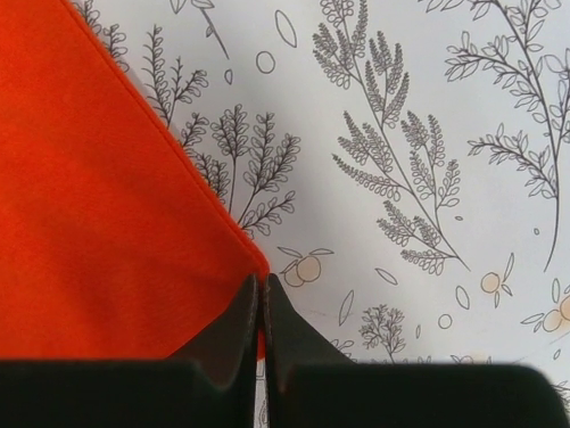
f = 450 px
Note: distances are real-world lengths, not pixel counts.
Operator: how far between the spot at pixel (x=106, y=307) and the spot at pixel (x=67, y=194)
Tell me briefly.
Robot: About 3.9 centimeters, straight-line.
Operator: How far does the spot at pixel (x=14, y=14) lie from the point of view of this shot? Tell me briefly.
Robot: Roughly 11.6 centimeters from the viewpoint.
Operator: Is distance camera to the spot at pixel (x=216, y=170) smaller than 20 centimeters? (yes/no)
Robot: Yes
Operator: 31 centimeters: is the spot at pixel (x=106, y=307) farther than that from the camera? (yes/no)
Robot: No
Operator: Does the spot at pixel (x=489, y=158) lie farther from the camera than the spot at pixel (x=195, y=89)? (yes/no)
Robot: Yes
